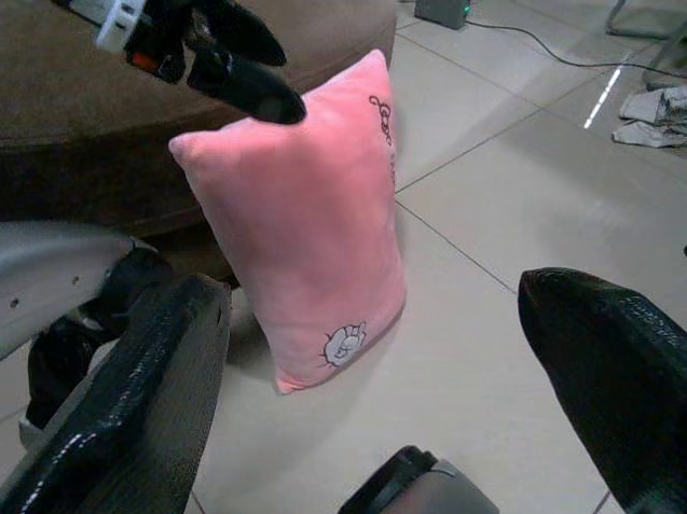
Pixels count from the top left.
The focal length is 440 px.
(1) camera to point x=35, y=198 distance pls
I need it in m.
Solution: 0.415 m
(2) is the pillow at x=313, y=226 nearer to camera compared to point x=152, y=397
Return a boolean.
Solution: False
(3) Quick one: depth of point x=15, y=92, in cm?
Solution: 35.9 cm
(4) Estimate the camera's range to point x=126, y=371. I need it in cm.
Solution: 6.3 cm
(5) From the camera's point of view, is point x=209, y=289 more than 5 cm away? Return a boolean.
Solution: True
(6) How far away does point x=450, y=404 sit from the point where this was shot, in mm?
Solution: 594 mm
